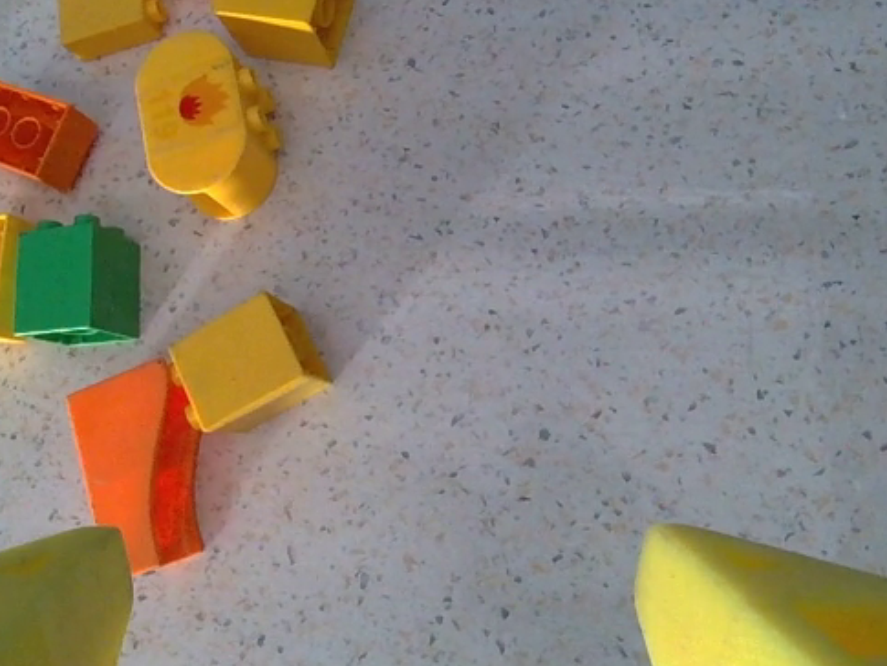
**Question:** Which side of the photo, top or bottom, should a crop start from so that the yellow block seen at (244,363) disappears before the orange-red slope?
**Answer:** top

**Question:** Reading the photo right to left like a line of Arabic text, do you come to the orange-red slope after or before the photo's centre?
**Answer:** after

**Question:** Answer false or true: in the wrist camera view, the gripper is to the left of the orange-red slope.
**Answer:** false

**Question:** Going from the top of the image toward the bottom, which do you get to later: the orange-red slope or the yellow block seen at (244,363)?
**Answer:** the orange-red slope

